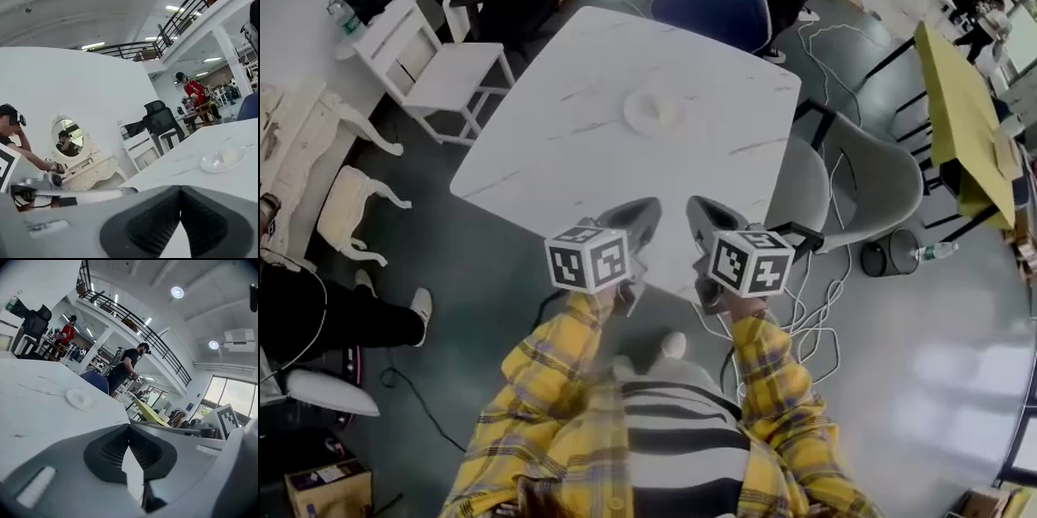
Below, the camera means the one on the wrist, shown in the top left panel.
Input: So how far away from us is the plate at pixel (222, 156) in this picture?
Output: Around 31.1 cm.
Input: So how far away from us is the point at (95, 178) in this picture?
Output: Around 158.6 cm.
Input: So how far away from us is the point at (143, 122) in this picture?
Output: Around 171.9 cm.
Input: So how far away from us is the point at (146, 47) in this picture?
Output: Around 401.2 cm.
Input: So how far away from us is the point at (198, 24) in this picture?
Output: Around 214.0 cm.
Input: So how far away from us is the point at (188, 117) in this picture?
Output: Around 161.8 cm.
